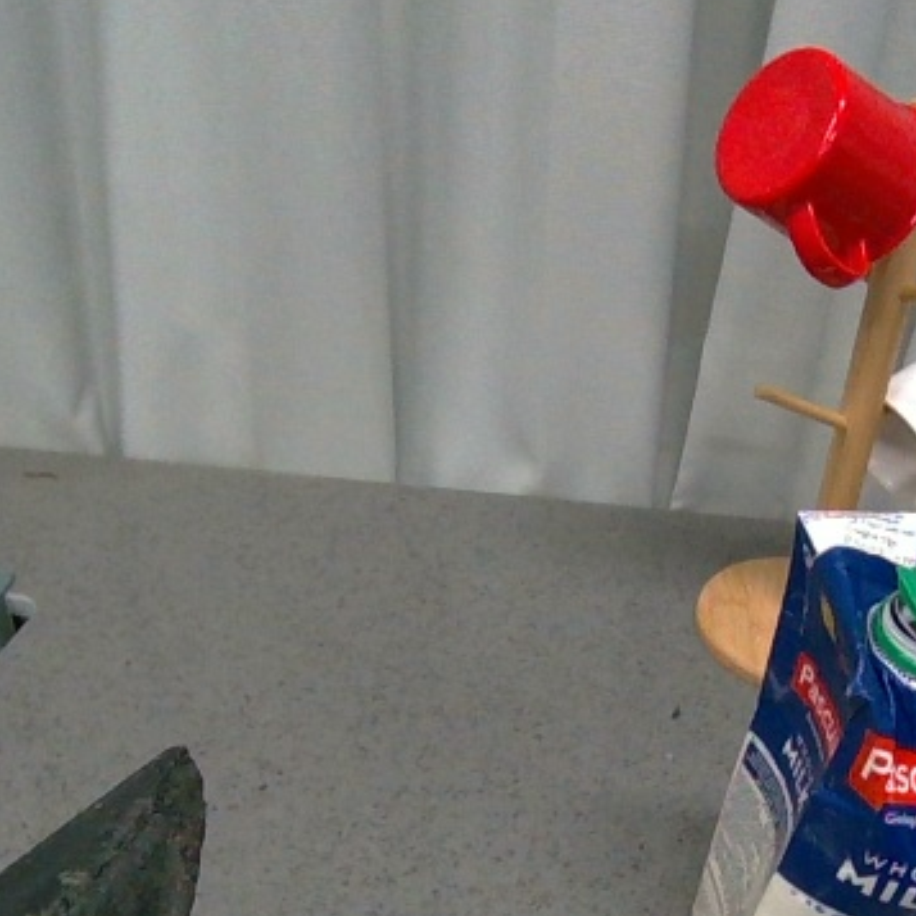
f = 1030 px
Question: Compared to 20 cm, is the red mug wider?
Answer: nope

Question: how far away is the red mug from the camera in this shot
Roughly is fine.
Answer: 40 cm

